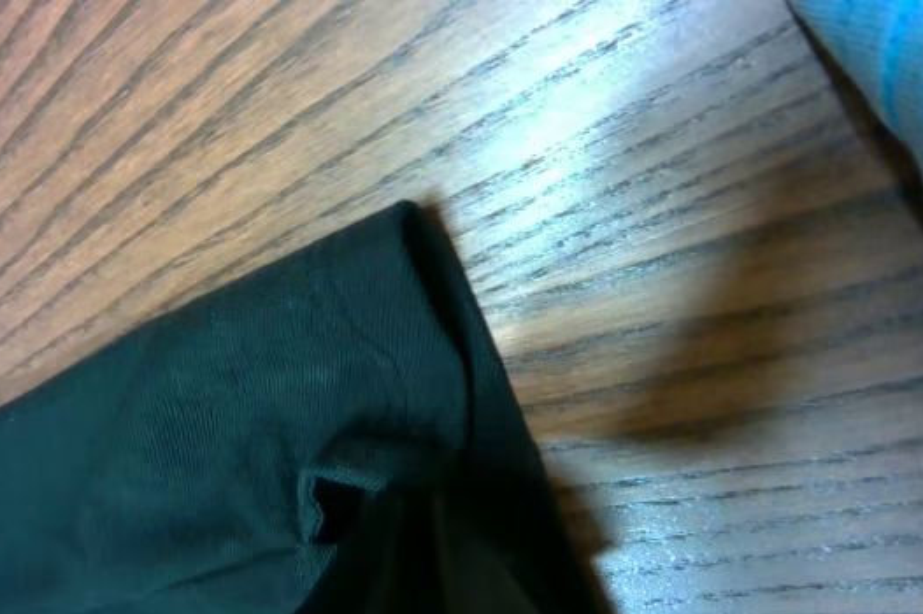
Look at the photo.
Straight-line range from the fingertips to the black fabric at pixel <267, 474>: 1.8 in.
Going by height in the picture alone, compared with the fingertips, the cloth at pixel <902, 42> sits higher.
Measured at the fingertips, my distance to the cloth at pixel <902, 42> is 3.6 in.
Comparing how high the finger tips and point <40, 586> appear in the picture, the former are higher.
